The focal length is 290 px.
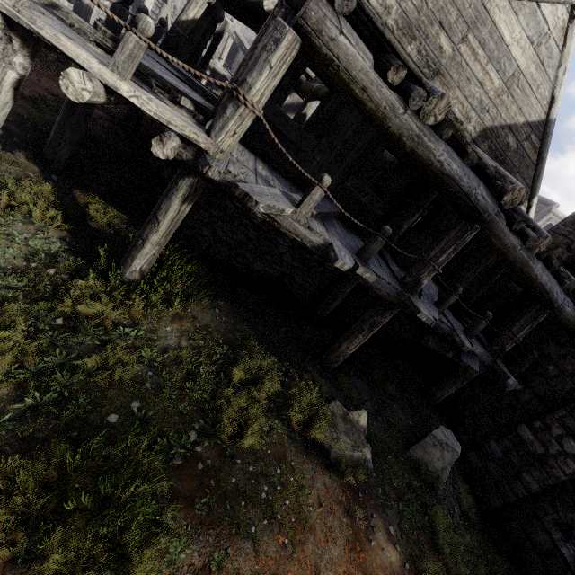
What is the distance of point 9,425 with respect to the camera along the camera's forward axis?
288 centimetres

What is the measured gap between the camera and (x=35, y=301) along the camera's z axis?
3947mm

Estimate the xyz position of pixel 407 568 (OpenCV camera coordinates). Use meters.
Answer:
(1.75, 4.10, 4.20)

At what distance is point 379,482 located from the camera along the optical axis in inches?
201

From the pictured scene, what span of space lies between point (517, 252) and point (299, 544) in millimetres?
6683

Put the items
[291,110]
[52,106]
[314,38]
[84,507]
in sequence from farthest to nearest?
[291,110] → [52,106] → [314,38] → [84,507]

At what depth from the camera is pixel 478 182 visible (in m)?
5.04

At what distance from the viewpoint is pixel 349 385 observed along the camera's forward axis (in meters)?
6.74

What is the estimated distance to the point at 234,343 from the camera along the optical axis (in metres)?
5.82

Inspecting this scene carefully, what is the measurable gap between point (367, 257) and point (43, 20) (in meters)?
5.40

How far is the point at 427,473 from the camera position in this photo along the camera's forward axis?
19.9 ft

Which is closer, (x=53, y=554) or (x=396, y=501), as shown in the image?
(x=53, y=554)

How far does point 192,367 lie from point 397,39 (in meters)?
7.43

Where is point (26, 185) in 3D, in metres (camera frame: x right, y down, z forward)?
(-4.57, -1.78, 5.03)

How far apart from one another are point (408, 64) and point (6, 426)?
6552 millimetres

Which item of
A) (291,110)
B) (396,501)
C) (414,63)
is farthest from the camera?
(291,110)

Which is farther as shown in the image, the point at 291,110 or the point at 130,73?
the point at 291,110

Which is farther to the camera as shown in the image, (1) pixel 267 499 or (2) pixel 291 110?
(2) pixel 291 110

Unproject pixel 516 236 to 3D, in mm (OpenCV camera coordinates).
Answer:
(4778, -1061, 6008)

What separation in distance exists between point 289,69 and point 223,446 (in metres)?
6.69

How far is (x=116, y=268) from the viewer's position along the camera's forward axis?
5.35 metres

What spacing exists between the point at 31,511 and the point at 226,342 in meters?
3.48

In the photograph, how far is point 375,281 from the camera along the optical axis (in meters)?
5.14
